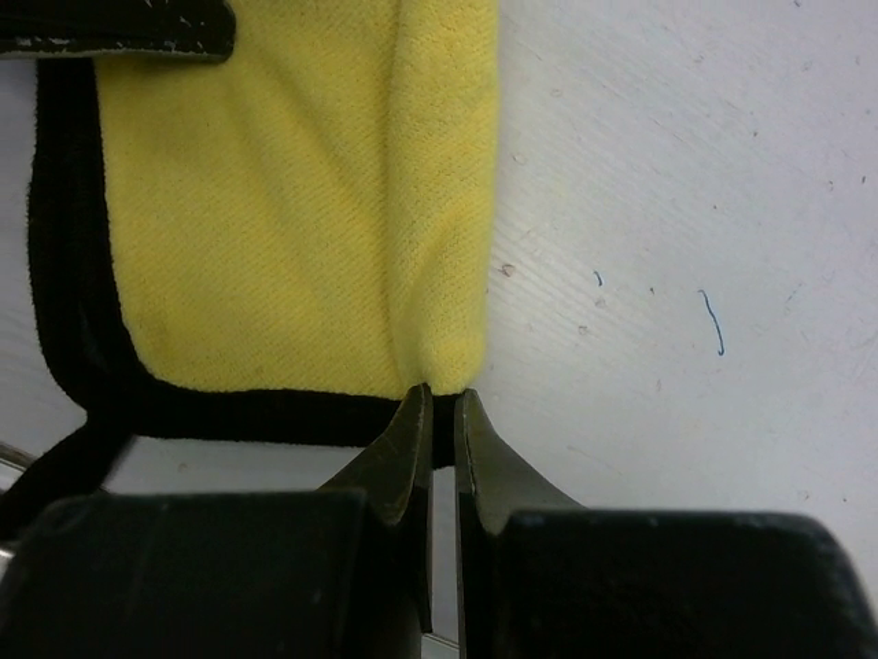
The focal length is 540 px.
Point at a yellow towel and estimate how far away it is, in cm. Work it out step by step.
Position in the image: (299, 186)
Edge pixels: (106, 198), (491, 198)
Size in pixels = 491 - 106 = 385 px
Actual size ~ 11.0 cm
Distance = focal length * actual size / size in pixels = 540 * 11.0 / 385 = 15.4 cm
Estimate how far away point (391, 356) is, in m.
0.16
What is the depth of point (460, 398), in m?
0.13
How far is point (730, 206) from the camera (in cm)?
18.5
